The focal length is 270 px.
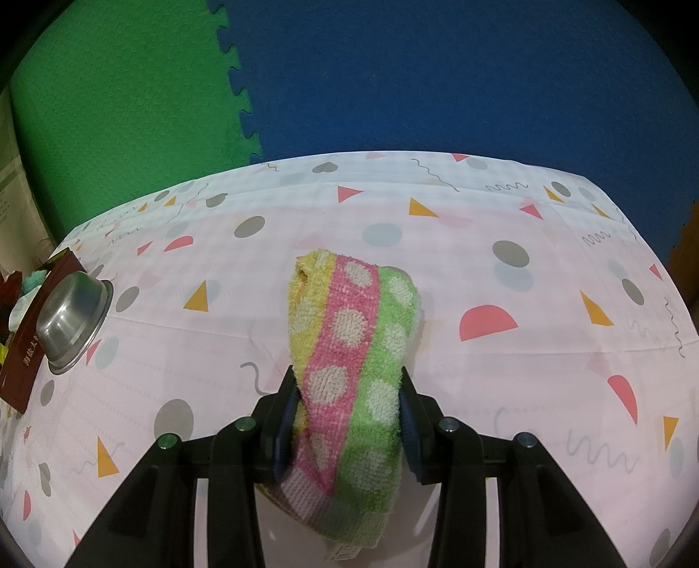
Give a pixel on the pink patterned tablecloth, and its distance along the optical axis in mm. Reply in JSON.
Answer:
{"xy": [524, 372], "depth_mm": 113}

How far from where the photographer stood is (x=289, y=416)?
0.086 metres

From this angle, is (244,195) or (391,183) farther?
(244,195)

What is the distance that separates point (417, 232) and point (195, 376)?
0.595 ft

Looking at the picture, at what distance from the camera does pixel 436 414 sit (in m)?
0.084

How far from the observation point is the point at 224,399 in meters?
0.125

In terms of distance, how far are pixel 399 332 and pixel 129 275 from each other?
0.275 metres

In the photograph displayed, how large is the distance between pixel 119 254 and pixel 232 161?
0.727 ft

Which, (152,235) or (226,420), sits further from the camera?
(152,235)

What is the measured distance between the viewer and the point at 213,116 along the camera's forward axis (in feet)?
0.975

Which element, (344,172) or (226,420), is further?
(344,172)

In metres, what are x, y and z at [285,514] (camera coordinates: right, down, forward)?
(-0.025, 0.091, 0.086)

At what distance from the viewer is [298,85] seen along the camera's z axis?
0.264 meters

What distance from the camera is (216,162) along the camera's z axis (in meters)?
0.352

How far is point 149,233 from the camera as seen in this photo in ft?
0.886

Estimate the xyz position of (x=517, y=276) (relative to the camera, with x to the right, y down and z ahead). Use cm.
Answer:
(11.9, -1.7, 15.6)

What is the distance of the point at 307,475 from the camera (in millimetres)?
78

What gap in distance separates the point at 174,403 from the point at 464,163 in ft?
1.208
